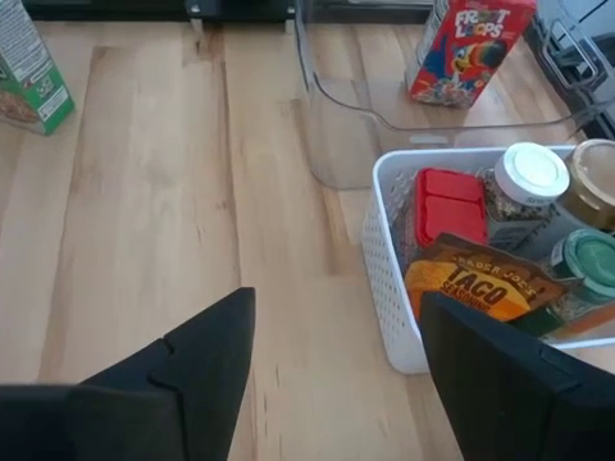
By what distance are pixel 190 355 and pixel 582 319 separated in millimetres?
270

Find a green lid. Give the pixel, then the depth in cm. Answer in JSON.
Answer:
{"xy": [595, 258], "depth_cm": 23.8}

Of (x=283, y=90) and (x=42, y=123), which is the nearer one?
(x=42, y=123)

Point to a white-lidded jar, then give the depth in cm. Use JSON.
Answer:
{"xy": [531, 173], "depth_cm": 26.6}

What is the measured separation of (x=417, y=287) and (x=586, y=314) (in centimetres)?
9.9

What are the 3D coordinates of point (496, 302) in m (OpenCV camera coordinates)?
(0.116, 0.045, 0.254)

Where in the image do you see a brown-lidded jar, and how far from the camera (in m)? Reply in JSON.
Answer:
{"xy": [611, 173], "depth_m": 0.269}

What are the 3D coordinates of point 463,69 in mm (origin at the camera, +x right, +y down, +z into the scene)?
(153, -158, 408)

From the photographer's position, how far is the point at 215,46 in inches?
18.23

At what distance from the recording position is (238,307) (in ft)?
0.30

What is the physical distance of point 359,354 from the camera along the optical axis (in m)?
0.31

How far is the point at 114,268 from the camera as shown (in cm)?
31.9

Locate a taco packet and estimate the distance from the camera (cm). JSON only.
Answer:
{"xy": [472, 284], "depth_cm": 25.4}

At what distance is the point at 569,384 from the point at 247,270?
285mm

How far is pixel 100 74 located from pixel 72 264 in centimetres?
21.5

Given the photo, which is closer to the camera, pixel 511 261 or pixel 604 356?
pixel 511 261

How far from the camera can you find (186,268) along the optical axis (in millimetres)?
326

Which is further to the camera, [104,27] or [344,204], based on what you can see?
[104,27]

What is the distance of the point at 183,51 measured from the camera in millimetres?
454

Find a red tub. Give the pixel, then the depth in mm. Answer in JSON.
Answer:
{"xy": [449, 206], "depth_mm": 277}

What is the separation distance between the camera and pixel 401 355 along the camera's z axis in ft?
0.91

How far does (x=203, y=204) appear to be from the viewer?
357 millimetres
